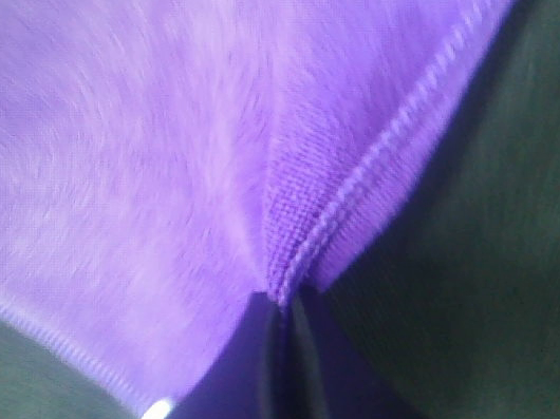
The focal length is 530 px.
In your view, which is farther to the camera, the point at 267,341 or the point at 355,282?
the point at 355,282

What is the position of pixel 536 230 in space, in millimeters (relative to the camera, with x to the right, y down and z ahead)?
(70, 6, 146)

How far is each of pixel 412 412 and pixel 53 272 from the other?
0.140 meters

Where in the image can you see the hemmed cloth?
(205, 138)

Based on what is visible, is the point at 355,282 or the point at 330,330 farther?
the point at 355,282

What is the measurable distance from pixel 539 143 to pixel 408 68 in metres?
0.040

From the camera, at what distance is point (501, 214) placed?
14.8 centimetres

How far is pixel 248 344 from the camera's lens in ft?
0.301

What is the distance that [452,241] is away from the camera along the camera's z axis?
0.153m

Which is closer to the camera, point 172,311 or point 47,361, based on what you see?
point 172,311

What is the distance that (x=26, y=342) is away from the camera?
209 millimetres

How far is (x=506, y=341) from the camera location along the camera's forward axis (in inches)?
6.01

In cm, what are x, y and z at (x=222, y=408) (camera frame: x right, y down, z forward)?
(-0.8, 2.7, 7.3)

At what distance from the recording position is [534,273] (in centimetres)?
14.8

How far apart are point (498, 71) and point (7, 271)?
0.545 feet

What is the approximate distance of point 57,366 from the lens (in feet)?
0.675

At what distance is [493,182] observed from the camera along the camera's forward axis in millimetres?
147
